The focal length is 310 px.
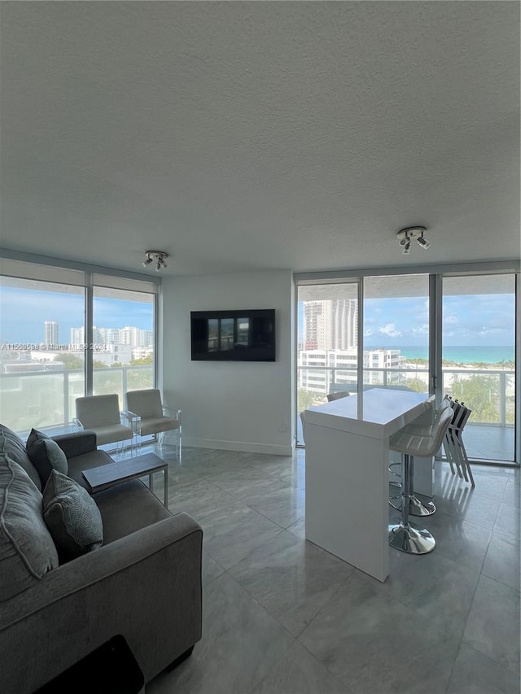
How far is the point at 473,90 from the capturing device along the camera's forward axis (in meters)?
1.16

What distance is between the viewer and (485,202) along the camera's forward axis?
82.7 inches

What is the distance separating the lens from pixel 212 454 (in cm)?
418

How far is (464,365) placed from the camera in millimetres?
3953

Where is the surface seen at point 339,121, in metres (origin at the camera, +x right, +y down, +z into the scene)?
(0.34, -0.98, 1.33)

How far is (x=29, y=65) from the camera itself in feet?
3.53

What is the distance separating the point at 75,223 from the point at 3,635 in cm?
260

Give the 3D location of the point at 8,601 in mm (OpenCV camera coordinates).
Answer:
(-822, 831, 998)

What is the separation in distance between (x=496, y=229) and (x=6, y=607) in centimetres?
377

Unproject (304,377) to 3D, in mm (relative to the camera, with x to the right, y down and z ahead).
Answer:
(661, 449, 4559)

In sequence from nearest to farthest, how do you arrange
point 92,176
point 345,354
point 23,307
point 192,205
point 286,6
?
point 286,6
point 92,176
point 192,205
point 23,307
point 345,354

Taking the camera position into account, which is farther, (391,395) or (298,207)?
(391,395)

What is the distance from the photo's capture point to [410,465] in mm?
2459

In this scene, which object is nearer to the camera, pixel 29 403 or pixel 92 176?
pixel 92 176

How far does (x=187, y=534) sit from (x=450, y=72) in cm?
211

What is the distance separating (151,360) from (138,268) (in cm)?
143

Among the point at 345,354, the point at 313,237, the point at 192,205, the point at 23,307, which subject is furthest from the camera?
the point at 345,354

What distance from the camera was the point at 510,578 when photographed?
1.91 metres

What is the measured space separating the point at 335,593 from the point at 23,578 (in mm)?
1602

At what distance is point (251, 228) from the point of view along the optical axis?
8.60 ft

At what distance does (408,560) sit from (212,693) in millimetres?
1462

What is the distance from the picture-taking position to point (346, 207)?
7.26ft
